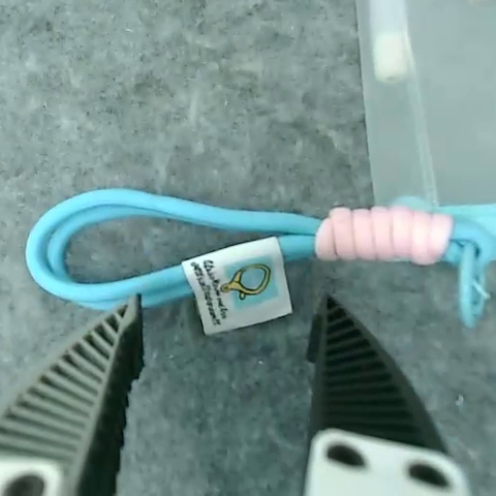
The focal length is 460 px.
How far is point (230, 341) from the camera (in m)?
0.15
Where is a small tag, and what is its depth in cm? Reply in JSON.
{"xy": [239, 283], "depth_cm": 14.4}
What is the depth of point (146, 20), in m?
0.17
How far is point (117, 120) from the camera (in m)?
0.17
